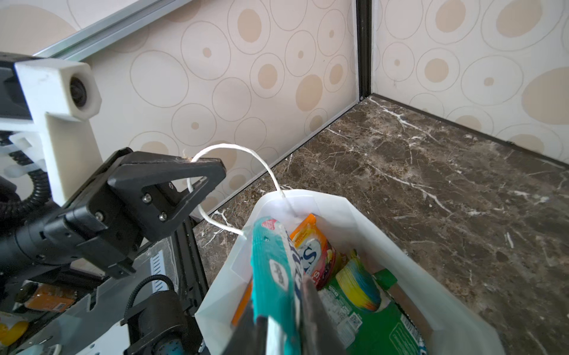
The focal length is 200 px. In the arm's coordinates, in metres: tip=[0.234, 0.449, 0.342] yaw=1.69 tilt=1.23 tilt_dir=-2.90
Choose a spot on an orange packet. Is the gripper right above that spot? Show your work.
Orange packet: pixel (310, 243)
Going straight down, the gripper lands at: (282, 289)
Gap right in the picture ~ -0.006 m (as if seen from straight overhead; perspective puts the point's pixel right of the landing spot)
Gap up in the picture ~ 0.073 m
Picture right, in the arm's axes = (cos(yaw), sin(yaw)) = (cos(1.69), sin(1.69)) = (-0.119, 0.993)
Picture up, in the arm's axes = (-sin(yaw), cos(yaw)) = (-0.993, -0.119)
Move = gap right * picture right + gap up * picture up = -0.006 * (-0.119, 0.993) + 0.073 * (-0.993, -0.119) = (-0.072, -0.015) m
Target = tip + move = (0.234, 0.449) + (-0.072, -0.015) = (0.162, 0.434) m
Distance to move = sqrt((-0.072)**2 + (-0.015)**2) = 0.074 m
Lined up (within 0.02 m)? 0.074 >= 0.02, so no
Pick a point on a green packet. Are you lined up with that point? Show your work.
Green packet: pixel (378, 323)
Going straight down, the gripper lands at: (282, 289)
Gap right in the picture ~ 0.048 m
Gap up in the picture ~ 0.006 m (as if seen from straight overhead; perspective puts the point's pixel below the landing spot)
Picture right, in the arm's axes = (cos(yaw), sin(yaw)) = (cos(1.69), sin(1.69)) = (-0.119, 0.993)
Picture up, in the arm's axes = (-sin(yaw), cos(yaw)) = (-0.993, -0.119)
Move = gap right * picture right + gap up * picture up = 0.048 * (-0.119, 0.993) + 0.006 * (-0.993, -0.119) = (-0.012, 0.047) m
Target = tip + move = (0.234, 0.449) + (-0.012, 0.047) = (0.222, 0.496) m
Distance to move = sqrt((-0.012)**2 + 0.047**2) = 0.049 m
Lined up (within 0.02 m)? 0.049 >= 0.02, so no
